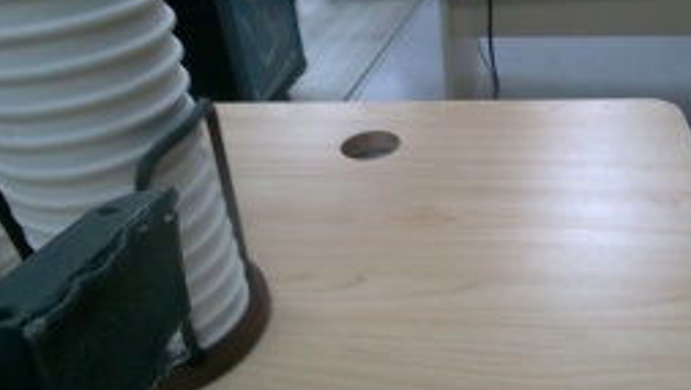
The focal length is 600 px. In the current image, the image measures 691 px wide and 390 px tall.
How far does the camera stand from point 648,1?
1.43 m

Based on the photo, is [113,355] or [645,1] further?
[645,1]

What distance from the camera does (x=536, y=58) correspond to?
7.422ft

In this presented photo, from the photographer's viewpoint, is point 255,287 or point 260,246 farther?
point 260,246

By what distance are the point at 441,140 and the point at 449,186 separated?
0.07 metres

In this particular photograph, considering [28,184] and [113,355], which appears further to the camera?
[28,184]

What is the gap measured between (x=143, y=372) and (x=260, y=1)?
81.44 inches

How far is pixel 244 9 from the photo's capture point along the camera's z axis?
1.88m

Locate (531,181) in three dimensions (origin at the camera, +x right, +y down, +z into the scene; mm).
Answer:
(133, -10, 411)

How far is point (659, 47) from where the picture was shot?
7.193ft

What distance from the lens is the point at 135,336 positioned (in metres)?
0.08

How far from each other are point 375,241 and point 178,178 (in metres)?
0.15

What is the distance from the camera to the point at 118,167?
242 millimetres

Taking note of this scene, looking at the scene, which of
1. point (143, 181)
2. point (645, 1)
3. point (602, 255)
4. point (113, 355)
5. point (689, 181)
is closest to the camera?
point (113, 355)

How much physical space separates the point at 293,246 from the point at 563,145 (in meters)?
0.22

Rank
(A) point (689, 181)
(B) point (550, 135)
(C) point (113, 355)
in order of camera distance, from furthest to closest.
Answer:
(B) point (550, 135) → (A) point (689, 181) → (C) point (113, 355)

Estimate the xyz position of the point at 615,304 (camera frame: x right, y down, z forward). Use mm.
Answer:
(143, 58, 301)

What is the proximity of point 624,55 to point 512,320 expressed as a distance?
7.212 ft

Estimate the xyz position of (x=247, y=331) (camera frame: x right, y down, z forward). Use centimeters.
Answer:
(-5.0, 7.1, 31.5)

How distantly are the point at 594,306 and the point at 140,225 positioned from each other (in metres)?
0.28

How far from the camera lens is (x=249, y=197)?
0.45 metres

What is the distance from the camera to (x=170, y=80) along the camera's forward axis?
251mm

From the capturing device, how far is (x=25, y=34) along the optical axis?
207 mm
